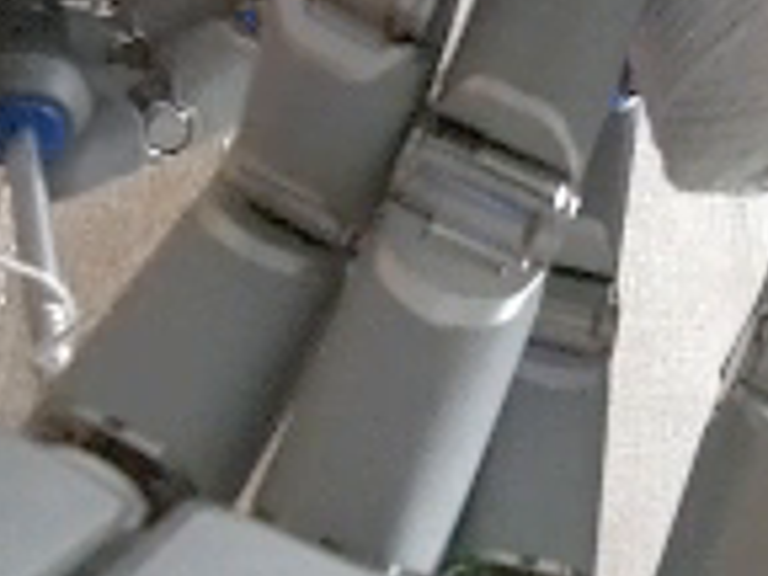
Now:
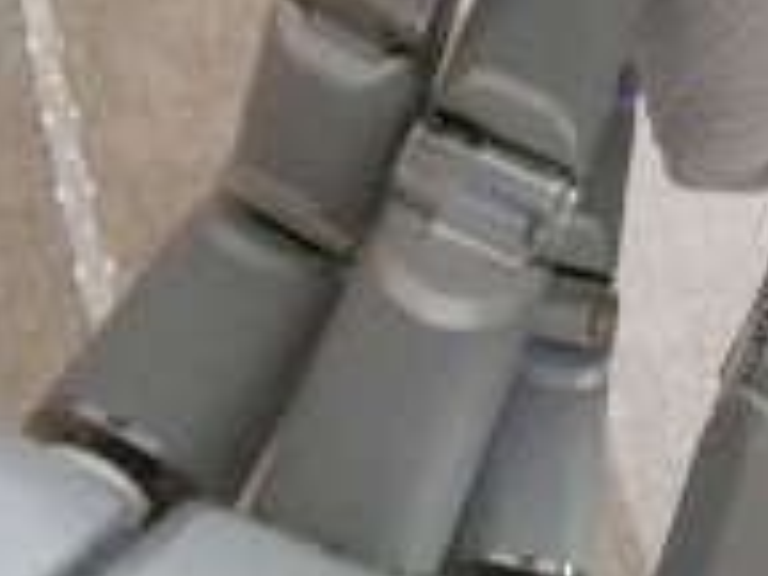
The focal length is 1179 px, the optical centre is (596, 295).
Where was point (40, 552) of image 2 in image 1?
on the gripper
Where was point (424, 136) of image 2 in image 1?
moved
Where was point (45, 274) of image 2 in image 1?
out of view
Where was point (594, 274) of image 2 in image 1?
on the gripper
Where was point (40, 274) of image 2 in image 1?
out of view
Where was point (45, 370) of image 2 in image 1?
out of view
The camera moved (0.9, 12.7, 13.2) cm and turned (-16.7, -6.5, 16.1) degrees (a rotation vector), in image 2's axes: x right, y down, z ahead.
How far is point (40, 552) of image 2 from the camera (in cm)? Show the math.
In image 1: it moves with the camera, so can't triangulate
Depth ~ 6.9 cm
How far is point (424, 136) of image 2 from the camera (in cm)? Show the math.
In image 1: it moved, so can't triangulate
Depth ~ 10.4 cm
